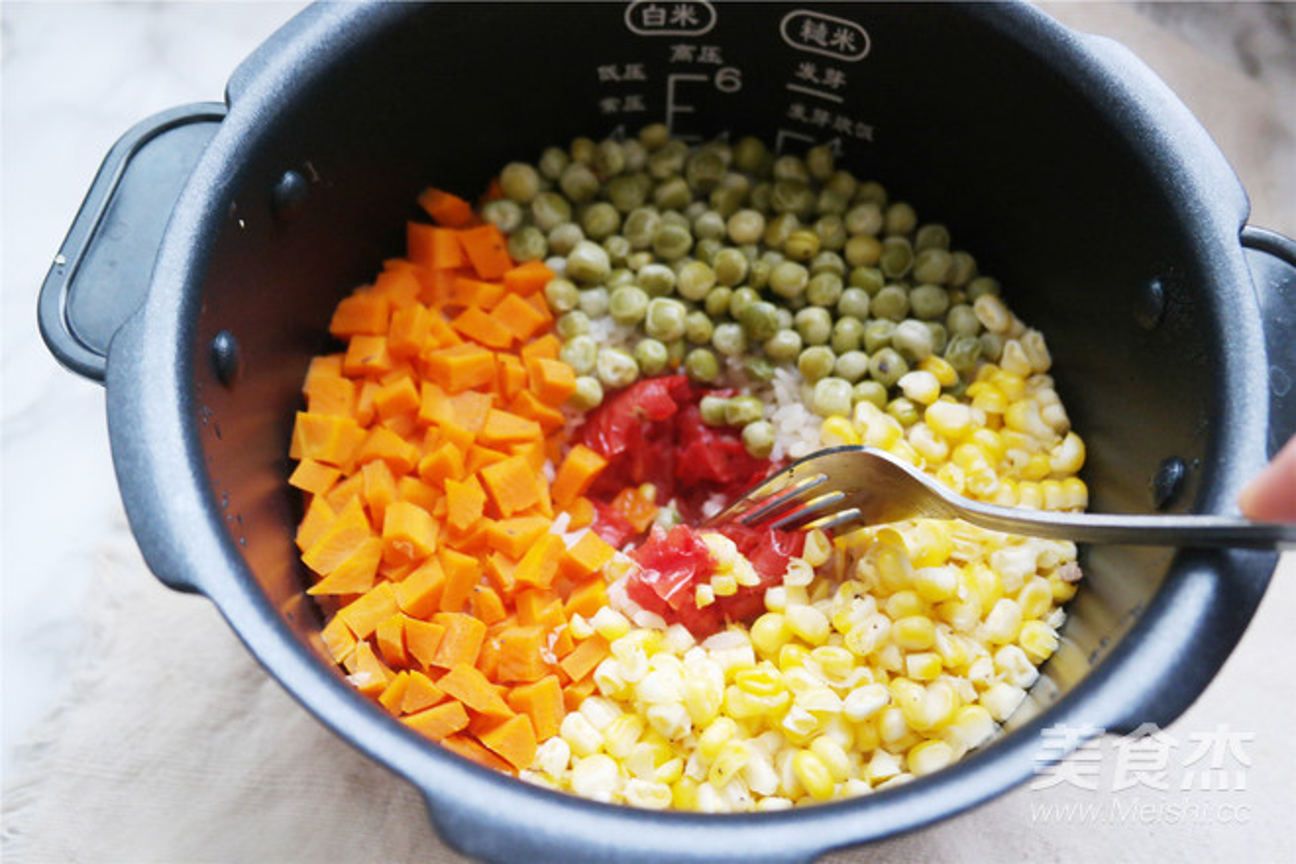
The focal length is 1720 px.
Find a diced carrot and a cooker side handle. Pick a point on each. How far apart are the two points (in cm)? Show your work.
Diced carrot: at (338, 539), depth ≈ 37.3 cm
Cooker side handle: at (120, 234), depth ≈ 35.6 cm
Offset across the image ≈ 7.7 cm
Depth offset = 37.3 − 35.6 = 1.7 cm
Distance = √(offset across the image² + depth offset²) = √(7.7² + 1.7²) = 7.9 cm
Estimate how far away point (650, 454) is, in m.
0.419
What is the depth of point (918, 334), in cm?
40.5
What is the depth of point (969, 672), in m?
0.364
